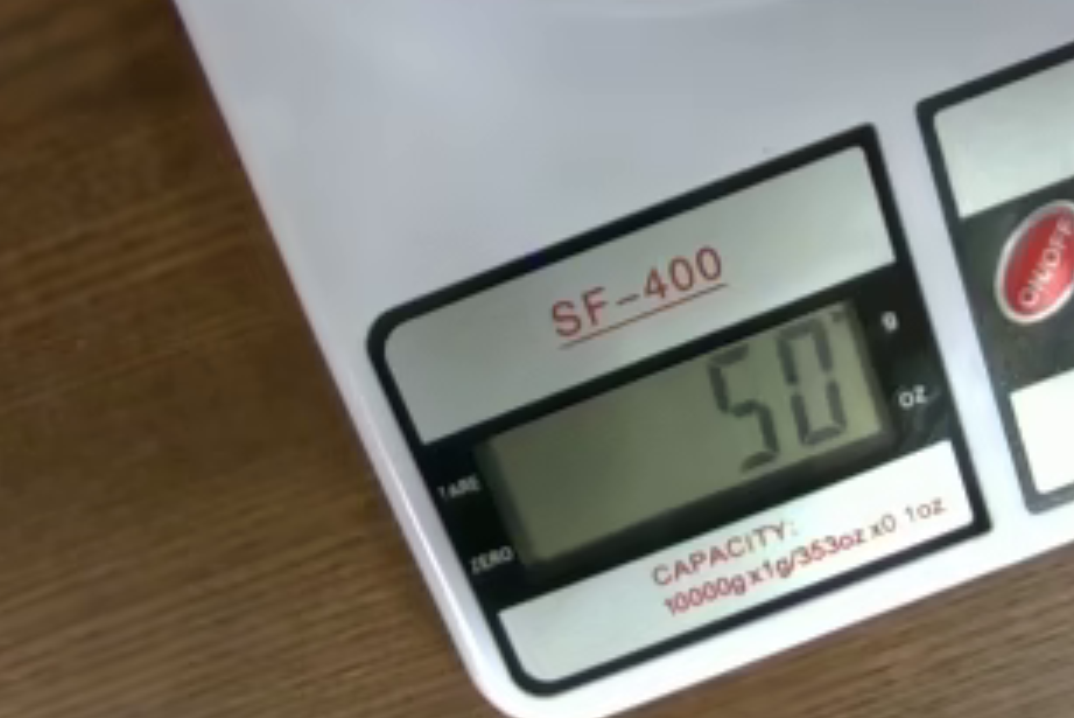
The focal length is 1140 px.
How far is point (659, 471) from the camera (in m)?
0.152
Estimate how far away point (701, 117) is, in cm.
14.0
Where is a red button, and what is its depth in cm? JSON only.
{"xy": [1044, 257], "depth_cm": 14.7}
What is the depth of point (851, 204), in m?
0.144
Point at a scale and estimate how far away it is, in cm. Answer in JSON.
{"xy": [865, 225], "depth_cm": 14.5}
